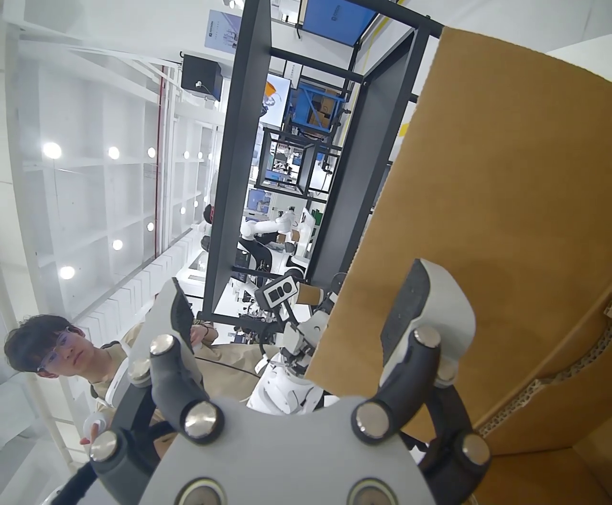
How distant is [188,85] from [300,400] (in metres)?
3.807

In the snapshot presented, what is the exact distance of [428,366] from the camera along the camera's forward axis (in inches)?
2.68

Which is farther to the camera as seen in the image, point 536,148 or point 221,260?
point 221,260

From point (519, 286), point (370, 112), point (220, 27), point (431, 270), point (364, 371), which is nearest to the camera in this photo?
point (431, 270)

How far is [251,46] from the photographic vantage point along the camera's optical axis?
1.429 feet

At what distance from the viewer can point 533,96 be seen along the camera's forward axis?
0.285ft

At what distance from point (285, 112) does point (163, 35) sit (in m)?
1.874

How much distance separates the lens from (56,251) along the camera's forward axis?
10.707 ft

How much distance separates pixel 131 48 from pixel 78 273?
3534mm

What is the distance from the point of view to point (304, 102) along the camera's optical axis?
255.8 centimetres

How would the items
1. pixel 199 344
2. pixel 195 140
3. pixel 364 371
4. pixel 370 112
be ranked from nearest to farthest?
pixel 364 371
pixel 370 112
pixel 199 344
pixel 195 140

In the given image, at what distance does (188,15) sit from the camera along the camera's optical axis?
2.507 metres

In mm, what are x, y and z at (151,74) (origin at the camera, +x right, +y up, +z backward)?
(-2893, 3397, -4093)

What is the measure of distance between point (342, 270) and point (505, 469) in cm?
45.6

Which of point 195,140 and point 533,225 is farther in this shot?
point 195,140

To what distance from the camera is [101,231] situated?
401.0 cm

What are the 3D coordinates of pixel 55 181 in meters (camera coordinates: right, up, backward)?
(-3.538, 1.007, -3.032)

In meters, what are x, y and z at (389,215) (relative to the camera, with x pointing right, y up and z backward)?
(0.046, 0.018, -0.120)

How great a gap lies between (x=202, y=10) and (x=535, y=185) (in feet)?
12.984

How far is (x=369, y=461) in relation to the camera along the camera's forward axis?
0.161 feet

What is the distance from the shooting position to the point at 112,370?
0.756m

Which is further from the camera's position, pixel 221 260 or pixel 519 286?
pixel 221 260

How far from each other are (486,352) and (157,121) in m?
6.240
